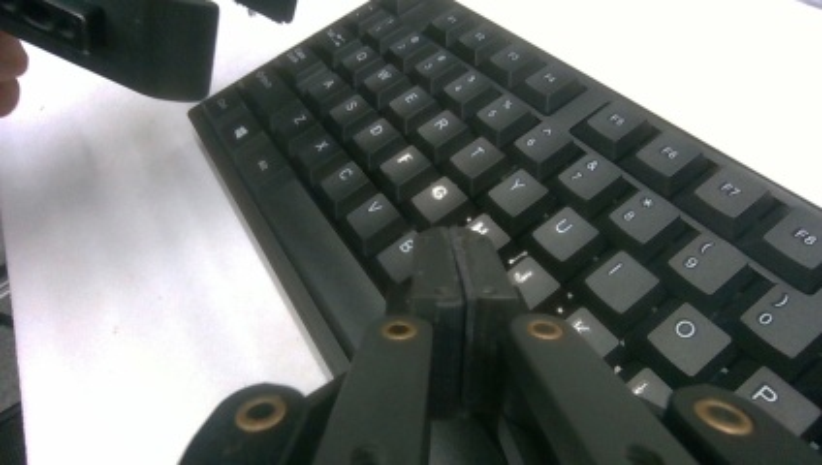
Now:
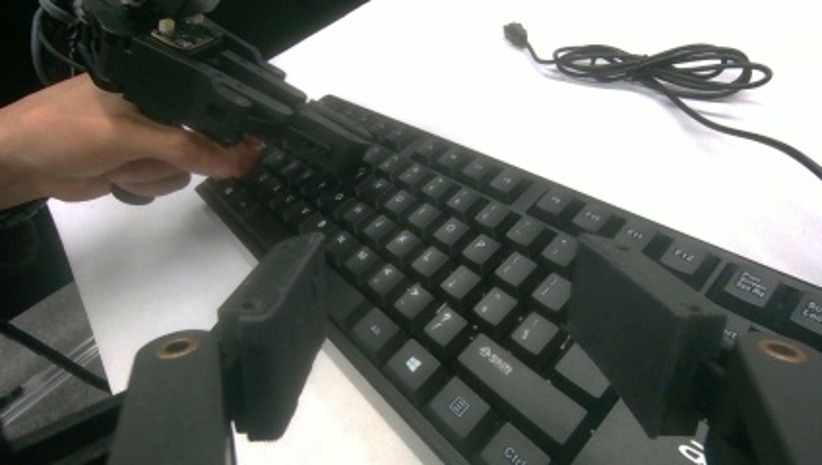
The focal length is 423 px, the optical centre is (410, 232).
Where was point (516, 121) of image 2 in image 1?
[745, 81]
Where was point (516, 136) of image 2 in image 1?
[749, 113]
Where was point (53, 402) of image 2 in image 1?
hidden
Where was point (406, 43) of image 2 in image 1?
out of view
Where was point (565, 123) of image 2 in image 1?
out of view
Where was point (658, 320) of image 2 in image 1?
on the gripper
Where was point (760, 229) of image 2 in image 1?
out of view
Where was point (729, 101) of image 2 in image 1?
out of view
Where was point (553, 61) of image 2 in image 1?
out of view
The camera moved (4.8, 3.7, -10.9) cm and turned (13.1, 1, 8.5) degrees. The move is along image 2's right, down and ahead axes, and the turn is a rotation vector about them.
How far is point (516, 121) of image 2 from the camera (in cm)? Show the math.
Same point in image 1: (745, 81)
Lens distortion: small
Without the rotation = (745, 81) rotated by (-13.1, -1, -8.5) degrees = (696, 142)
Disparity in x = 696 − 516 = 180 px
Pixels from centre = 696 − 410 = 286 px
Depth = (focal length × move right − pixels from centre × move ahead) / disparity = (423 × 4.8 − 286 × (-10.9)) / 180 = (2030.4 − (-3117.4)) / 180 = 5147.8 / 180 = 28.6 cm
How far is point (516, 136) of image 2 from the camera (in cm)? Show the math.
Same point in image 1: (749, 113)
Lens distortion: small
Without the rotation = (749, 113) rotated by (-13.1, -1, -8.5) degrees = (708, 169)
Disparity in x = 708 − 516 = 192 px
Pixels from centre = 708 − 410 = 298 px
Depth = (focal length × move right − pixels from centre × move ahead) / disparity = (423 × 4.8 − 298 × (-10.9)) / 192 = (2030.4 − (-3248.2)) / 192 = 5278.6 / 192 = 27.5 cm
